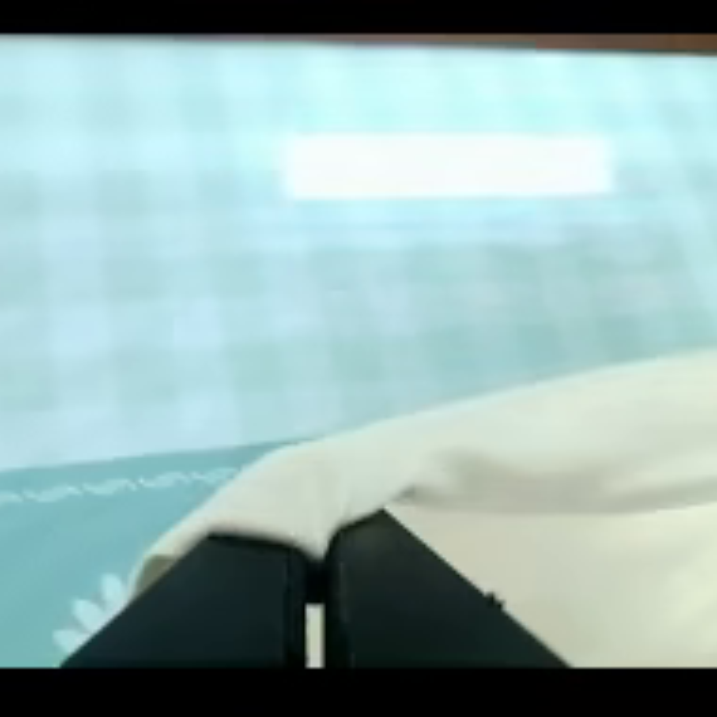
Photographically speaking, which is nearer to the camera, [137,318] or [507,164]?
[137,318]

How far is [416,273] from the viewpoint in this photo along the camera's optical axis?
2.392ft

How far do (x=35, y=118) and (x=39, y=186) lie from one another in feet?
0.214

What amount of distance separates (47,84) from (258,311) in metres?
0.256

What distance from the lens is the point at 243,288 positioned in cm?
67.5

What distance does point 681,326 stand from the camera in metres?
0.781

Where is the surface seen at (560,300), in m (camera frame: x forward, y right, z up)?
(0.757, 0.167, 0.048)

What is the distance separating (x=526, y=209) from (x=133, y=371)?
1.234ft

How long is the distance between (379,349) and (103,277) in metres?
0.209

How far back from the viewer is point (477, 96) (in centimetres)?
84.4

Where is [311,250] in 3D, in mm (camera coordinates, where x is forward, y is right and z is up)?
(710, -37, 84)

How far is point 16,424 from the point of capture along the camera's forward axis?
1.888 ft

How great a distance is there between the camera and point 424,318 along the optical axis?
0.710 m

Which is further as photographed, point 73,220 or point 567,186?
point 567,186

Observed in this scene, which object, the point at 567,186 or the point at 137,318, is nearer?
the point at 137,318

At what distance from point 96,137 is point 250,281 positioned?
0.172m

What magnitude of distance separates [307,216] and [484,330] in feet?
0.549

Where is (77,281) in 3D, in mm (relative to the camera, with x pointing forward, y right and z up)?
(640, -200, 55)

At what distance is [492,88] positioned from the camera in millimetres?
853

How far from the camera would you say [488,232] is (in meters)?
0.772

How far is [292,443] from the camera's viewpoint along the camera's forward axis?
0.624 m
